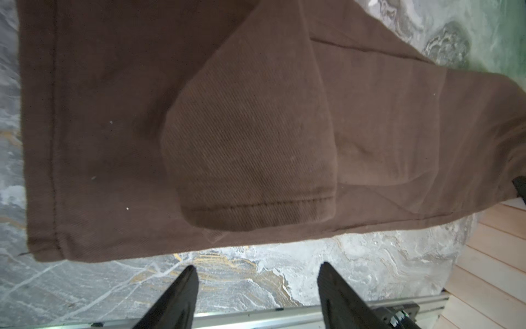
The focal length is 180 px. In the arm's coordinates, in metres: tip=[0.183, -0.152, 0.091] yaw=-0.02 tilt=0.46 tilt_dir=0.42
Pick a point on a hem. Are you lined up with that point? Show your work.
Hem: pixel (256, 210)
Where the gripper would land: (219, 208)
Gap right in the picture ≈ 0.005 m
Gap up in the picture ≈ 0.028 m
Picture right, in the arm's axes = (cos(yaw), sin(yaw)) = (cos(-0.02), sin(-0.02)) = (1.000, -0.020)
Picture up, in the arm's axes = (-sin(yaw), cos(yaw)) = (0.020, 1.000)
Move = gap right × picture right + gap up × picture up = 0.005 × (1.000, -0.020) + 0.028 × (0.020, 1.000) = (0.006, 0.028) m
Target = tip + move = (0.183, -0.152) + (0.006, 0.028) = (0.189, -0.124) m
Distance to move = √(0.006² + 0.028²) = 0.029 m
Lined up (within 0.02 m)? 0.029 ≥ 0.02, so no
